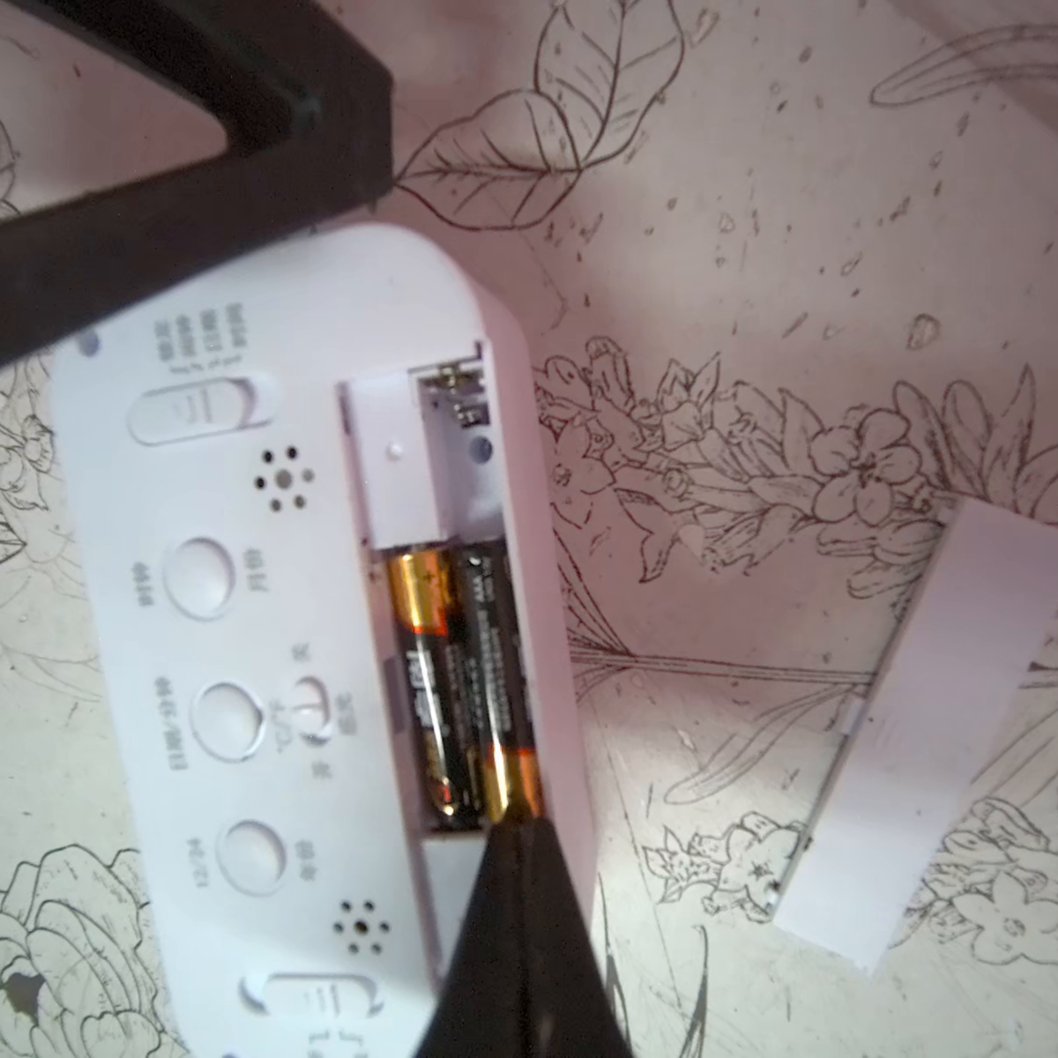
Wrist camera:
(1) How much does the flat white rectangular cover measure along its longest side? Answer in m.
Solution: 0.095 metres
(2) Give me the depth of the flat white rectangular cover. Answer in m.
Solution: 0.122 metres
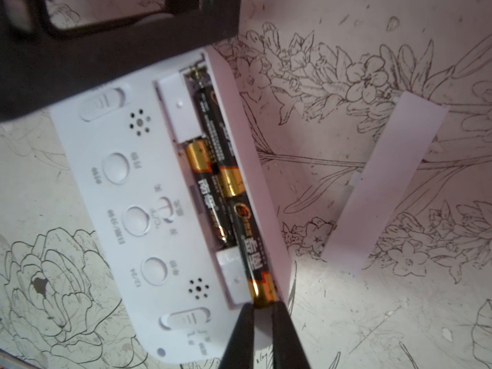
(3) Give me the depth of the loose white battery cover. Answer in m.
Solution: 0.125 metres
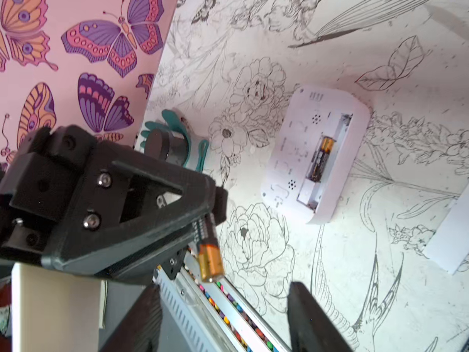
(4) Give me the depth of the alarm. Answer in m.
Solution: 0.286 metres
